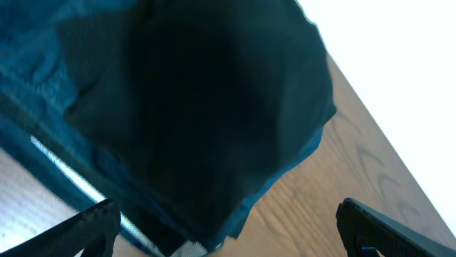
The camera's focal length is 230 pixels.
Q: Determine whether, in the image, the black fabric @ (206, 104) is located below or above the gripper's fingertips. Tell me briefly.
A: The black fabric @ (206, 104) appears above the gripper's fingertips in the image.
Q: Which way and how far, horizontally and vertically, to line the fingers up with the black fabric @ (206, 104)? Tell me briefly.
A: Move 1.6 cm to the left and 1.3 cm up to align with the black fabric @ (206, 104).
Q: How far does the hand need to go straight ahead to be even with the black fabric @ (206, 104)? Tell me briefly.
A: Close to 9.1 cm.
